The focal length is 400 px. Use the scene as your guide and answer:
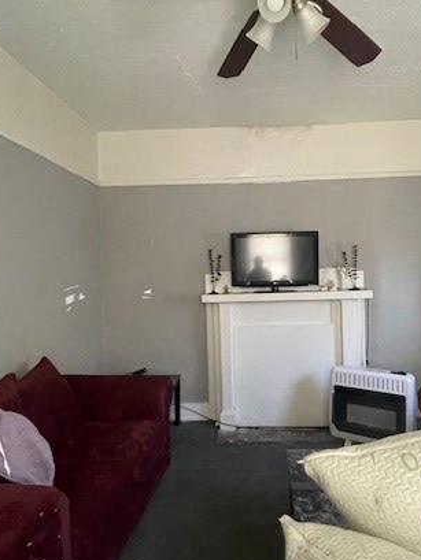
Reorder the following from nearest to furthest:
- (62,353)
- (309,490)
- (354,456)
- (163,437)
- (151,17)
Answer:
(354,456) < (309,490) < (151,17) < (163,437) < (62,353)

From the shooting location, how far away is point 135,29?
7.03 feet

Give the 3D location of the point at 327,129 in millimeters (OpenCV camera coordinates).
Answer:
(1031, -1321, 3443)

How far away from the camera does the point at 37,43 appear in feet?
7.62

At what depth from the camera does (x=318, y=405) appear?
3.34 metres

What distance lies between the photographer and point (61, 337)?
3.06 meters

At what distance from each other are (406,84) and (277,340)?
2156mm

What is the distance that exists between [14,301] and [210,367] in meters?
1.68

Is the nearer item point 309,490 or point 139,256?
point 309,490

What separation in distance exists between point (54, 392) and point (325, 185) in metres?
2.66

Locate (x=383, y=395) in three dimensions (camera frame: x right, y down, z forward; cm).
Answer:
(126, 84, 281)

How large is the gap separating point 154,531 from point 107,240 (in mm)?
2432

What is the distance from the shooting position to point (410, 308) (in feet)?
11.2

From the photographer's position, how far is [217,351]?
3.50 metres

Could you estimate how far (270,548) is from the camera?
1.92m

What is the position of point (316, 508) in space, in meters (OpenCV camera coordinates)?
(0.39, 0.84, 1.43)

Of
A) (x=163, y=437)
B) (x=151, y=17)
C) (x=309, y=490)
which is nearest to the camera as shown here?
(x=309, y=490)

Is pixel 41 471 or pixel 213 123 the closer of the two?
pixel 41 471

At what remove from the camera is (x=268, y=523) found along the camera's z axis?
2.10 meters

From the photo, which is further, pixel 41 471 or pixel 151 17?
pixel 151 17

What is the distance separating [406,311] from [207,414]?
2003 millimetres

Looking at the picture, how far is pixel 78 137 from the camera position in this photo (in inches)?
133

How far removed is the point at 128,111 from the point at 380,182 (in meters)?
2.20
